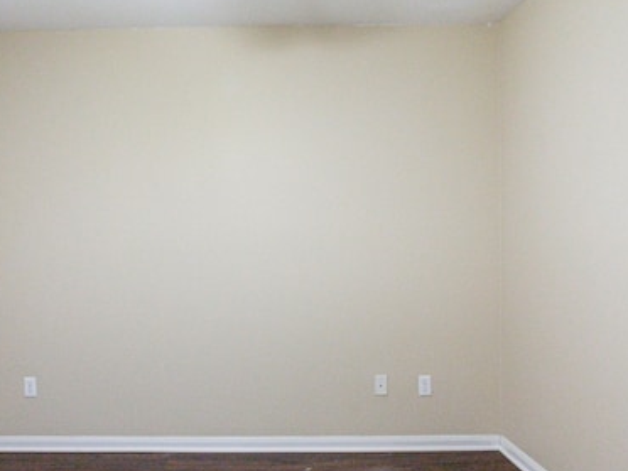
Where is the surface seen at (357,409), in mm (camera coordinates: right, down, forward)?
(248, 1044, 3322)

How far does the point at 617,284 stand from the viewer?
2.37 meters

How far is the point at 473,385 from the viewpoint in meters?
3.39

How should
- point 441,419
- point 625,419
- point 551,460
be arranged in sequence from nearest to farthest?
1. point 625,419
2. point 551,460
3. point 441,419

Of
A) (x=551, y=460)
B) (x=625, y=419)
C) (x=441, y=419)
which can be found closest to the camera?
(x=625, y=419)

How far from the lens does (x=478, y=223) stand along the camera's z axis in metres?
3.39

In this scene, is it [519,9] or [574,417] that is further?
[519,9]

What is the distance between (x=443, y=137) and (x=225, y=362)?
187cm

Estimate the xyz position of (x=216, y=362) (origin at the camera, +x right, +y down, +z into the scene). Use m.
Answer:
(-0.59, 0.76, 3.26)

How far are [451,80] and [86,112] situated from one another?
2179 mm

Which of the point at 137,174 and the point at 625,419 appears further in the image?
the point at 137,174

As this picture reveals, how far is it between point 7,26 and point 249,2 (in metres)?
1.45

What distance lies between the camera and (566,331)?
2731 millimetres

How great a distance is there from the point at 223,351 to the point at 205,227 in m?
0.76

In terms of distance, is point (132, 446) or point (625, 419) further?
point (132, 446)

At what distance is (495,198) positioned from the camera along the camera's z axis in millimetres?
3406

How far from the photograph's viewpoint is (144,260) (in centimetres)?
321

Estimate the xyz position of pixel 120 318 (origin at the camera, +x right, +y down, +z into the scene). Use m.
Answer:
(-1.17, 0.50, 3.21)

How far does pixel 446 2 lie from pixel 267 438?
8.72 feet

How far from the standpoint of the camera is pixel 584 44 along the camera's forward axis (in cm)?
258

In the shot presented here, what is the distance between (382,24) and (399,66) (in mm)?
263

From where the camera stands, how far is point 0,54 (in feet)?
10.3

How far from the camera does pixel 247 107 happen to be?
3.25m
